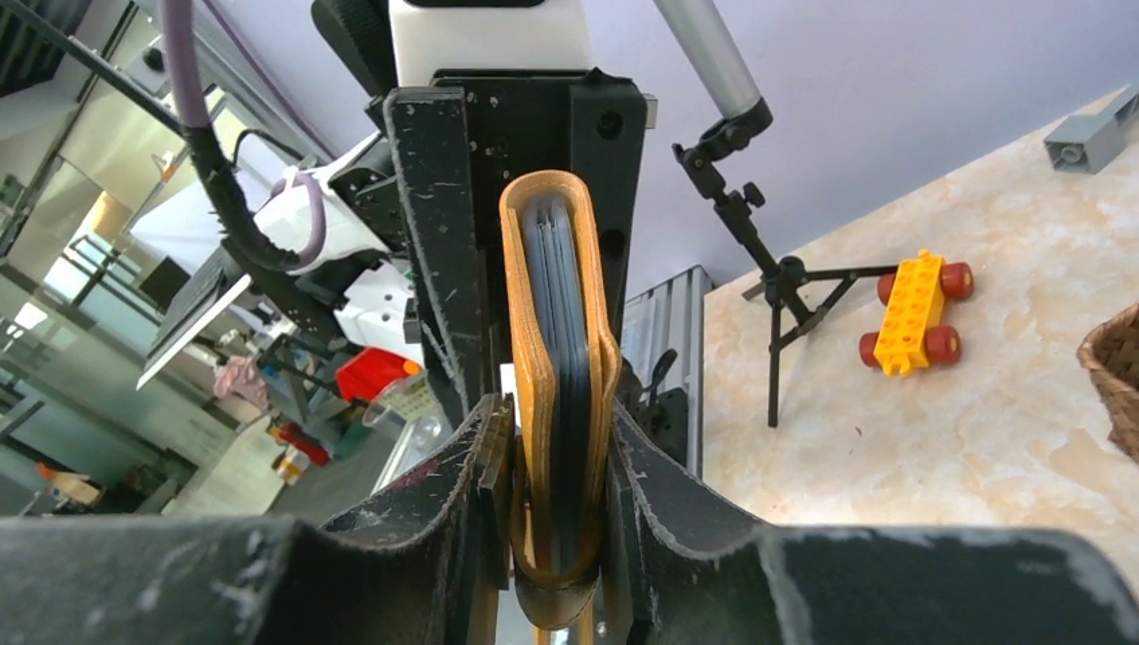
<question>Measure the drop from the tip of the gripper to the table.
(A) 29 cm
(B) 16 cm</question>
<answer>A</answer>
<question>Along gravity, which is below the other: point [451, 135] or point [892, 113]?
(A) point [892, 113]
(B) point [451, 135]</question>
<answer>A</answer>
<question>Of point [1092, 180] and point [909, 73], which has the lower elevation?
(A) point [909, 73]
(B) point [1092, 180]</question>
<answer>B</answer>
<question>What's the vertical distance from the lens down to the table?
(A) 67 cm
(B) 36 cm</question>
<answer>B</answer>
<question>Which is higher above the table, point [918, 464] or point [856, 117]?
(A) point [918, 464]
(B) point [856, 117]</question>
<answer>B</answer>
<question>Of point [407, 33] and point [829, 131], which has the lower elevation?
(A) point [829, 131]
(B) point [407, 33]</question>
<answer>A</answer>
